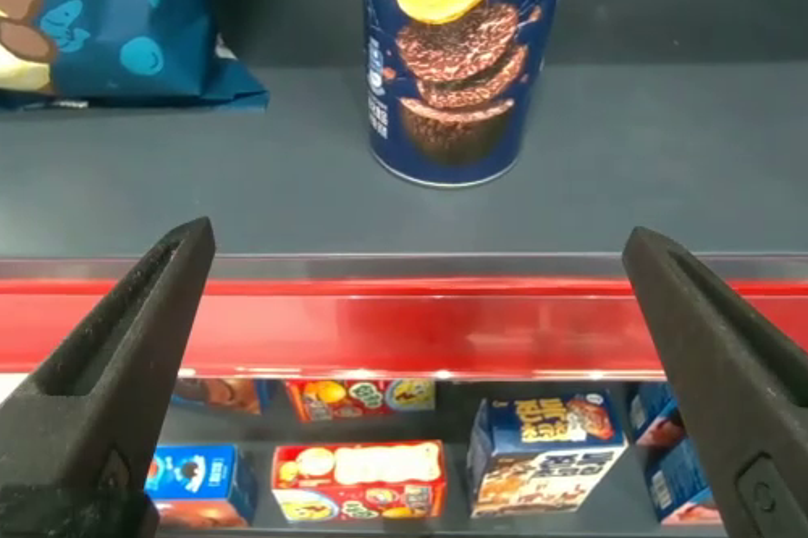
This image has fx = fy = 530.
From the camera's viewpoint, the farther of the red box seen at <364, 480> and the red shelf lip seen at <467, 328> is the red box.
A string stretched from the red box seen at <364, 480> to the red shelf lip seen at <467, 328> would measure 304mm.
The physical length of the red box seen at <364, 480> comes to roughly 148mm.
